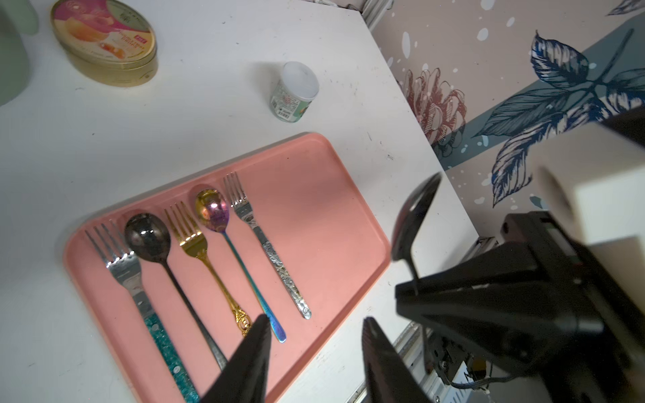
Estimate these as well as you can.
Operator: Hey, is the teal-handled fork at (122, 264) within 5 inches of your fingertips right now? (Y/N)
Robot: N
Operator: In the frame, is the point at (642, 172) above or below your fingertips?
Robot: Above
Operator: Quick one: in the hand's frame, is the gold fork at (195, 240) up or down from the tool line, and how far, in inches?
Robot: 3.4 inches down
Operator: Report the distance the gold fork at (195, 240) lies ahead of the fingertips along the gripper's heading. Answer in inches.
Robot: About 6.6 inches
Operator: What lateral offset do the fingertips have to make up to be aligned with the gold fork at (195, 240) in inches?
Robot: 6.0 inches to the left
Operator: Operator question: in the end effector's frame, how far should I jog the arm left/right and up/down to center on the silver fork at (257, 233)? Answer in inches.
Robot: 3.4 inches to the left, 4.0 inches down
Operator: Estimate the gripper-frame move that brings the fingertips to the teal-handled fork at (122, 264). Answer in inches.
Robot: 8.3 inches to the left, 3.2 inches down, 4.9 inches forward
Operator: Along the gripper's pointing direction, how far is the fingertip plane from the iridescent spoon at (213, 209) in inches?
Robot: About 7.4 inches
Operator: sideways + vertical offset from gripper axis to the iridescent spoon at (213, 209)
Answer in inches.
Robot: 5.3 inches to the left, 2.2 inches down
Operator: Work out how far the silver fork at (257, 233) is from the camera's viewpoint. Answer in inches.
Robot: About 12.7 inches
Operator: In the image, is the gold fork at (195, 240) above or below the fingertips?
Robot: Above
